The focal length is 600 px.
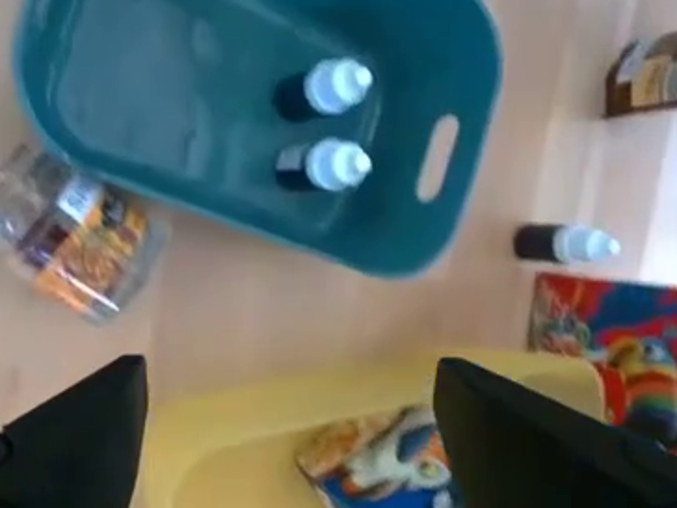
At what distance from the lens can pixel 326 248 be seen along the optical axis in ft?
0.775

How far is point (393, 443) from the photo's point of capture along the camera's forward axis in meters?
0.239

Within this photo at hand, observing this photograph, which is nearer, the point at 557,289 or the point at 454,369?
the point at 454,369

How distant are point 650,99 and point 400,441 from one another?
0.700ft

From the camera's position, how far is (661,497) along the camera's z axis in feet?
0.214

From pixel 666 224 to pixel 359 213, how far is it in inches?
8.84

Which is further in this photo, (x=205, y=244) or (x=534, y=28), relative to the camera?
(x=534, y=28)

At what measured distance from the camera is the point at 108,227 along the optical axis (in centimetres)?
18.2

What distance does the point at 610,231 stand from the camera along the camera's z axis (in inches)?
14.34

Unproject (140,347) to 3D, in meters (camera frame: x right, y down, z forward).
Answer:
(-0.077, 0.036, 0.226)

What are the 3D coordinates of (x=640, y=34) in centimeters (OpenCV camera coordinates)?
(16.1, -11.9, 36.3)

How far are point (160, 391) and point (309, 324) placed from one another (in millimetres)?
71

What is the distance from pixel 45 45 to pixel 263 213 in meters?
0.101

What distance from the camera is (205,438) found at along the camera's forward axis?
0.187m

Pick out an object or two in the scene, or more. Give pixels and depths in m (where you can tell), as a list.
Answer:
- clear spice jar (66, 231)
- teal tray (430, 62): 0.244 m

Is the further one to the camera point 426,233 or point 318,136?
point 318,136

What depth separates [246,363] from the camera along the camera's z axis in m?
0.251

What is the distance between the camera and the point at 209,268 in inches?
9.40
